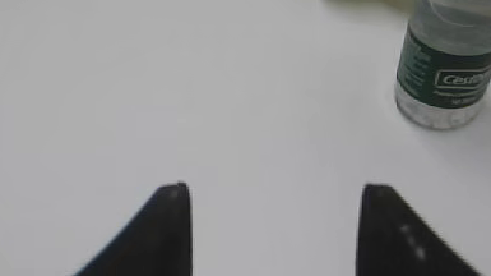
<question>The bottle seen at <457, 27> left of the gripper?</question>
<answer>no</answer>
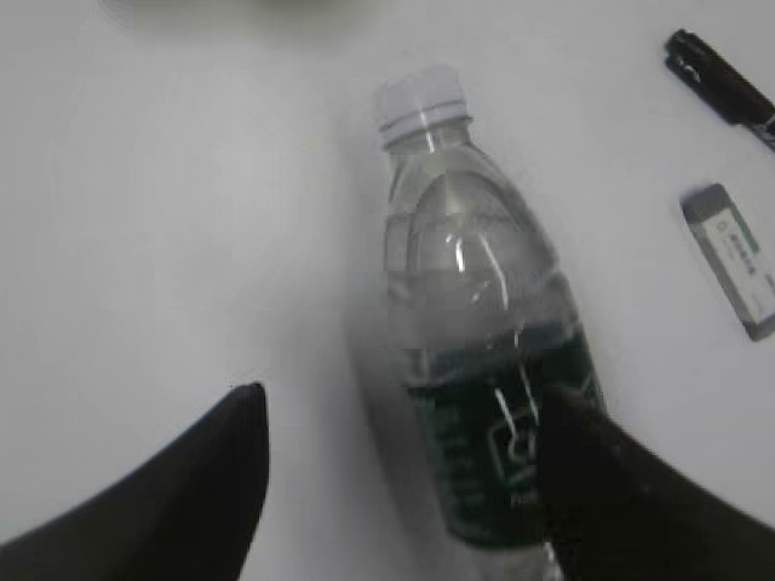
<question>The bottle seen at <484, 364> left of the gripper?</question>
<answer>no</answer>
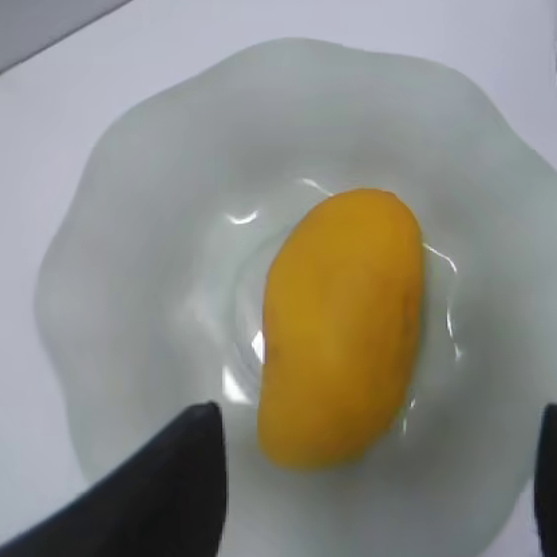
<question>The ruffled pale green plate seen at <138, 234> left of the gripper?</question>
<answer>yes</answer>
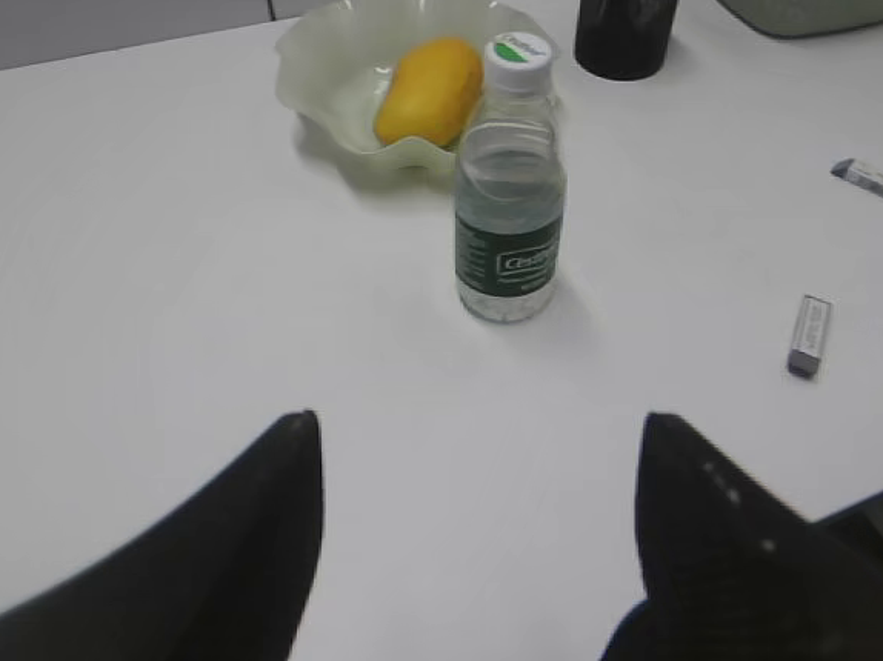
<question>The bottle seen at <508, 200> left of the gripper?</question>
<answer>no</answer>
